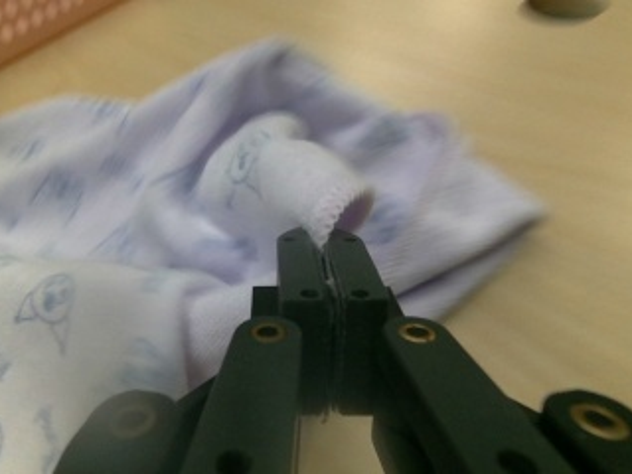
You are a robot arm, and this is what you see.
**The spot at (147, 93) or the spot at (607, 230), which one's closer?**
The spot at (607, 230), it seems.

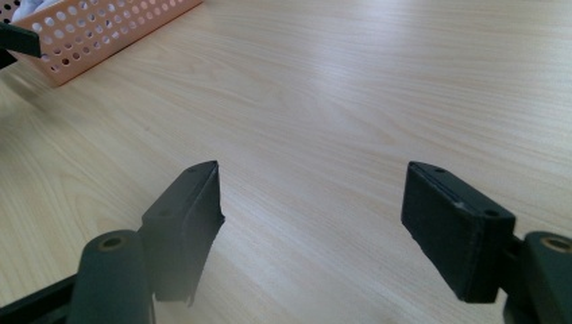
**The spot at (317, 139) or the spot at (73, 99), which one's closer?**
The spot at (317, 139), it seems.

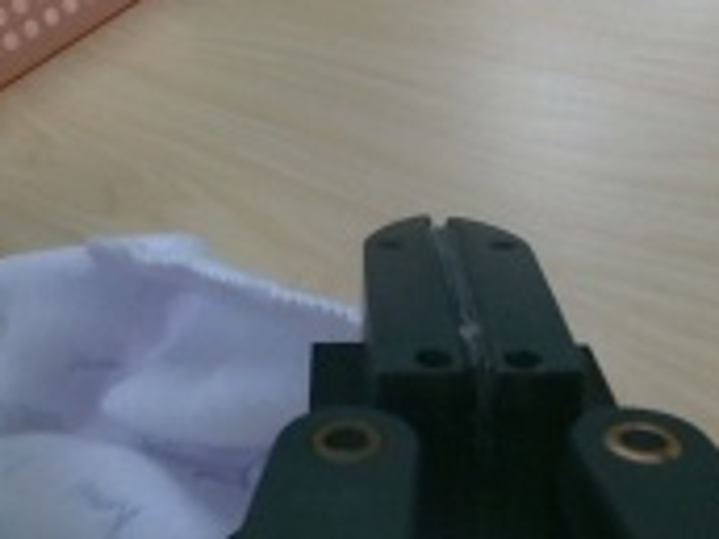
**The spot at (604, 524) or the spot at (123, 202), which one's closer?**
The spot at (604, 524), it seems.

